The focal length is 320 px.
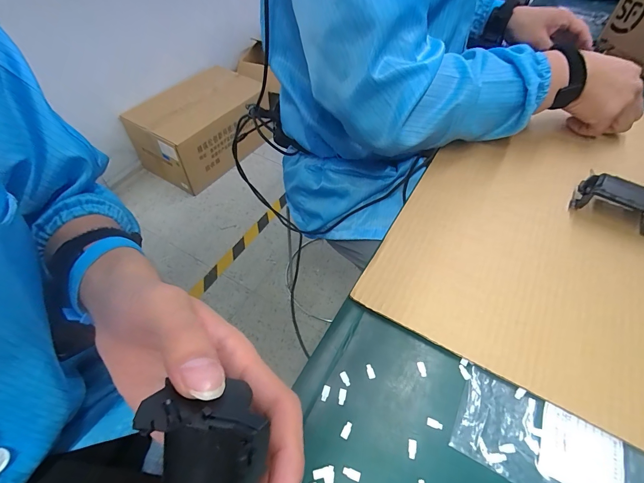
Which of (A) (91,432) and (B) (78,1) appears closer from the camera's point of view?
(A) (91,432)

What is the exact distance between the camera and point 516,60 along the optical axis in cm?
35.5

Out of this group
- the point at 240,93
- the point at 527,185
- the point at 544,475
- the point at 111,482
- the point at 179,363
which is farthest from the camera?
the point at 240,93

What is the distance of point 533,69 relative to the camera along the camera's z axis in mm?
357

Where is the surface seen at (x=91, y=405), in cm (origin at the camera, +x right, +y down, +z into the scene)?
(-22.4, 16.0, 31.4)

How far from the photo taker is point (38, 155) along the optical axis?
0.862ft

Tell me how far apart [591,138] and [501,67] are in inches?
7.71

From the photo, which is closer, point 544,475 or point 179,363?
point 179,363

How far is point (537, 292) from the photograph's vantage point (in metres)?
0.29

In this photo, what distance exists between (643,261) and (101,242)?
500mm

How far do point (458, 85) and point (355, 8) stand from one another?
0.13 meters

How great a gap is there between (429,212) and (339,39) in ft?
0.66

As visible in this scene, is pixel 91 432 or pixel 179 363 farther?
pixel 91 432

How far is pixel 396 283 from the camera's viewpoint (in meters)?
0.29

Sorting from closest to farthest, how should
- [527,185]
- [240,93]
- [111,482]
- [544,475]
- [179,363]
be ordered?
[179,363]
[544,475]
[111,482]
[527,185]
[240,93]

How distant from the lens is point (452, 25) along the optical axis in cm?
42.8

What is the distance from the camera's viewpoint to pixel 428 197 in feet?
1.20

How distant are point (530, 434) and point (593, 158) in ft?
1.22

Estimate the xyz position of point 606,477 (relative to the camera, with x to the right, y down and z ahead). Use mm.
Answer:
(186, 155, 210)

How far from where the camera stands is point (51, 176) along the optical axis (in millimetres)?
274

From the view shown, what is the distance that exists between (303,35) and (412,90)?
14.8 cm

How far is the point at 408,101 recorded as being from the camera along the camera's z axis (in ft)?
1.10

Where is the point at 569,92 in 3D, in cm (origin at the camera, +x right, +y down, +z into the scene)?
(28.4, -17.1, 36.8)
